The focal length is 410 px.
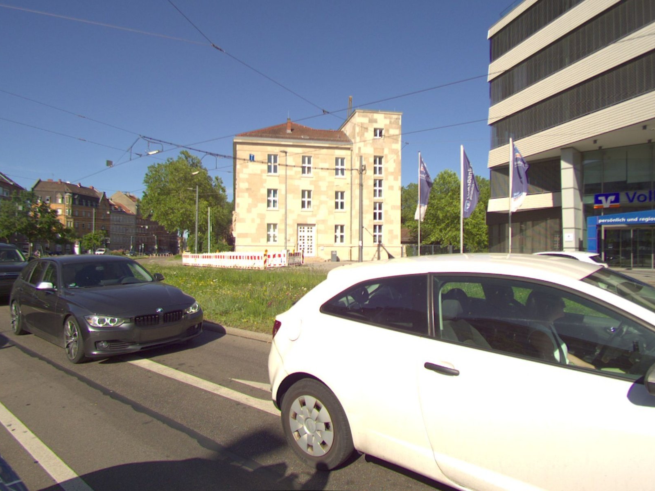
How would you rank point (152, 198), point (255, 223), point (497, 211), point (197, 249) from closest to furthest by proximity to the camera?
point (497, 211) → point (255, 223) → point (197, 249) → point (152, 198)

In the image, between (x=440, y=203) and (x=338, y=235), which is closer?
(x=338, y=235)

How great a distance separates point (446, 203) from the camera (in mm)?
66374

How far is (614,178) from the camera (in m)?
29.6

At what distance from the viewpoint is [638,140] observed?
90.5ft

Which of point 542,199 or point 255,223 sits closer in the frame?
point 542,199

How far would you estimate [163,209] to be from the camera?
194 ft

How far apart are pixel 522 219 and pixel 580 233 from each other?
5.76 m

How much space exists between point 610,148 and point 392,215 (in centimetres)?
1912

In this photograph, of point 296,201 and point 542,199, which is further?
point 296,201

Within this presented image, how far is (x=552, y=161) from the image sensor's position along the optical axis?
106ft

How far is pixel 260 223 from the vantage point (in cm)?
4154

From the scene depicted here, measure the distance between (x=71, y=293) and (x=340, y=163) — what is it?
41262 millimetres

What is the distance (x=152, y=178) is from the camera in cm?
6345

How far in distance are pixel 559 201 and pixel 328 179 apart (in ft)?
69.2

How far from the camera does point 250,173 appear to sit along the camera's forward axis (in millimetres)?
41418

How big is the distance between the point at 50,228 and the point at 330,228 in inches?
2285

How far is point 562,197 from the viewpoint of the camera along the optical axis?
3151cm

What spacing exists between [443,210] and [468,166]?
4385cm

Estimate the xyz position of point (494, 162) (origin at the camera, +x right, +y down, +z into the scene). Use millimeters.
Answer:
(13976, -6822, 35239)

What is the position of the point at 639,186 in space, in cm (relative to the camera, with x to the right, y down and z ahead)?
(2071, -384, 2847)

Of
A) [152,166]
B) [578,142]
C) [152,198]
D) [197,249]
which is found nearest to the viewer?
[578,142]

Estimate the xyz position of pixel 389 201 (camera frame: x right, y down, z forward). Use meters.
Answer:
(6.36, -4.46, 43.13)
